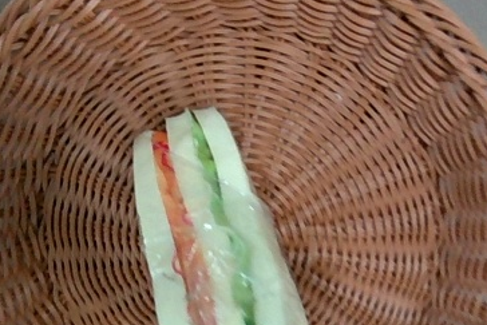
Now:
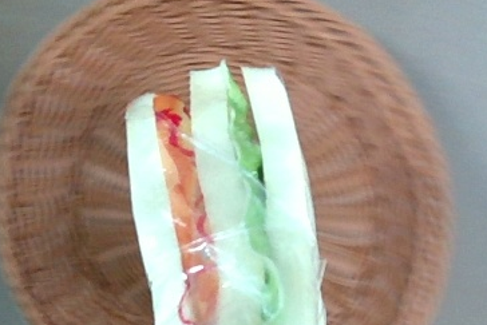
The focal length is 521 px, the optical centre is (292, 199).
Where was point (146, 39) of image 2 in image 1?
[217, 0]
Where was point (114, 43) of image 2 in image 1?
out of view
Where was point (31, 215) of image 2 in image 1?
out of view
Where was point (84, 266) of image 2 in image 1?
[29, 261]
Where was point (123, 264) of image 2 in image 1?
[84, 270]
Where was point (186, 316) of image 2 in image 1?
moved
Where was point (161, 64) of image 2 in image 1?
[218, 38]
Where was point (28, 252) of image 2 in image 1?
out of view
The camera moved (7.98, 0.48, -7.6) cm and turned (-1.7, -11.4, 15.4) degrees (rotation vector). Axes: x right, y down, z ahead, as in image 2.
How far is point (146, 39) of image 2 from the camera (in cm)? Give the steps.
In image 1: (217, 0)
Lens distortion: small
Corrected for the turn = (217, 0) rotated by (1.7, 11.4, -15.4) degrees = (268, -1)
Parallax in x = 268 - 146 = 122 px
Pixels from centre = 268 - 292 = -24 px
Depth = (focal length * move right - pixels from centre * move ahead) / parallax = (521 * 7.98 - (-24) * (-7.6)) / 122 = (4157.58 - 182.4) / 122 = 3975.18 / 122 = 32.6 cm
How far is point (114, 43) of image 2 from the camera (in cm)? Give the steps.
In image 1: out of view, so can't triangulate
Depth ≈ 32.0 cm
